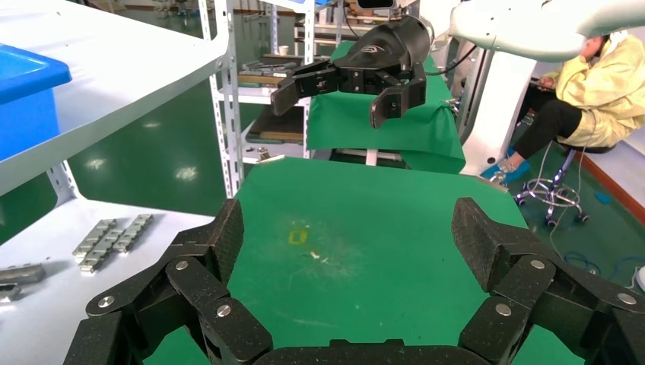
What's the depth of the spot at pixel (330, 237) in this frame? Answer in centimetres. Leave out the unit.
57.8
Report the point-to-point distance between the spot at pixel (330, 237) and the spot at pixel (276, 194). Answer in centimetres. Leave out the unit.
16.3
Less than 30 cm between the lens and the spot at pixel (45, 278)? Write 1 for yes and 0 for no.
0
